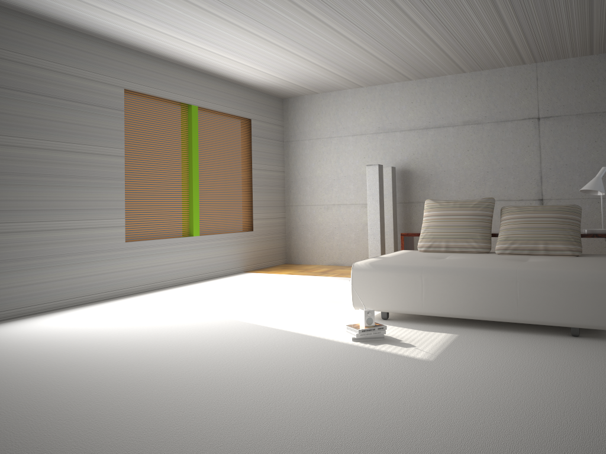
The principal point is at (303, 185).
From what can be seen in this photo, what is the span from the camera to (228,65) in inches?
299

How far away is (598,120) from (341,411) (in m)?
6.55

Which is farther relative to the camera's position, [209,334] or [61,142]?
[61,142]

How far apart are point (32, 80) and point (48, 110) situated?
342 millimetres

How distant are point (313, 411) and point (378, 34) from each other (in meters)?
4.84

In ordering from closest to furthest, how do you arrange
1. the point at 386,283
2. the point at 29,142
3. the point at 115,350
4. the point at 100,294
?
1. the point at 115,350
2. the point at 386,283
3. the point at 29,142
4. the point at 100,294

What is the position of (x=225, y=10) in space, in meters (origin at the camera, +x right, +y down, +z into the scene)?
(-0.81, -1.84, 5.50)

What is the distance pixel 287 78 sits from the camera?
8487mm

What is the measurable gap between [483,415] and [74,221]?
190 inches

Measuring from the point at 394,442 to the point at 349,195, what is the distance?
7.04 m

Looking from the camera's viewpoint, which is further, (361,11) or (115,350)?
(361,11)

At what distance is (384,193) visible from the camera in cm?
858

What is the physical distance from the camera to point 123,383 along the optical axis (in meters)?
3.18

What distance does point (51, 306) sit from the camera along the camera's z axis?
5594 mm

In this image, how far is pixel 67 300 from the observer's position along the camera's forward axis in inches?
227

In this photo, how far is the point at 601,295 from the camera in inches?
154

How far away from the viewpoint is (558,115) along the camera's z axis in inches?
302

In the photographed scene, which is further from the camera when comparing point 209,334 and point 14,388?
point 209,334

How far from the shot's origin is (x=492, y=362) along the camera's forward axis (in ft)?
11.3

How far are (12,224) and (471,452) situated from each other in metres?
4.79

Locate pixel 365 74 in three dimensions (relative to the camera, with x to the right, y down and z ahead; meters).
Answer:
(0.99, -1.76, 8.29)

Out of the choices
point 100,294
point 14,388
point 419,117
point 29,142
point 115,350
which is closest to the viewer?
point 14,388

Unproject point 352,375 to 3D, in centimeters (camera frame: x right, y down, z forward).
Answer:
(31, 118, 324)
